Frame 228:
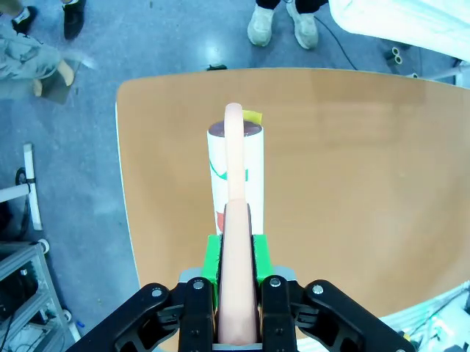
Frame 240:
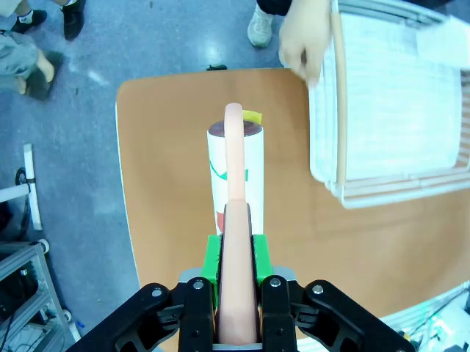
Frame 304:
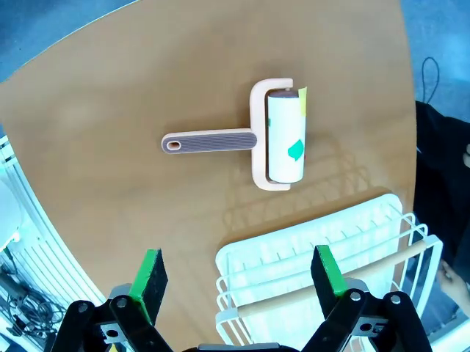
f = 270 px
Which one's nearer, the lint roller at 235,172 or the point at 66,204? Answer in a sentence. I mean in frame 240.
That would be the lint roller at 235,172.

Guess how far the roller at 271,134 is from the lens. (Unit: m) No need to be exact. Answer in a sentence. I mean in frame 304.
Its depth is about 0.29 m.

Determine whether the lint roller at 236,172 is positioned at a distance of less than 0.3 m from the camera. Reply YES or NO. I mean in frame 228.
YES

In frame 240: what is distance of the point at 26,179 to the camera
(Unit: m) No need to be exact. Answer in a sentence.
The point at 26,179 sits about 1.19 m away.

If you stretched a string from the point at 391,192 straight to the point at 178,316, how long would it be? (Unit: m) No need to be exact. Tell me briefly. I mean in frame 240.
Looks like 0.51 m.

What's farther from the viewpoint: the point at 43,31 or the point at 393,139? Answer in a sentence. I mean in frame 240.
The more distant is the point at 43,31.

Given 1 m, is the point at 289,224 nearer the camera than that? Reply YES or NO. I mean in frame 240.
YES

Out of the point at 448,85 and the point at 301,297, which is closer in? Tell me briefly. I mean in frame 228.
The point at 301,297, it seems.

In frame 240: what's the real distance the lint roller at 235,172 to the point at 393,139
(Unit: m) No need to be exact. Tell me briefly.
0.48 m

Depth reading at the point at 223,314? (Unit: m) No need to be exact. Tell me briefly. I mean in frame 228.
0.10 m, roughly.

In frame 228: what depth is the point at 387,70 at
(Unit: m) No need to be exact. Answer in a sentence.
Its depth is about 1.25 m.

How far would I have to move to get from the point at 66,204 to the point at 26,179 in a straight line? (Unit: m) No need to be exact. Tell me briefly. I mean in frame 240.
Approximately 0.31 m.

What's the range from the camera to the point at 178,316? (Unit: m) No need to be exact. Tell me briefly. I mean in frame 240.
Roughly 0.10 m.

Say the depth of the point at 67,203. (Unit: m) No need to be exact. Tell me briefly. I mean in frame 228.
Around 1.25 m.

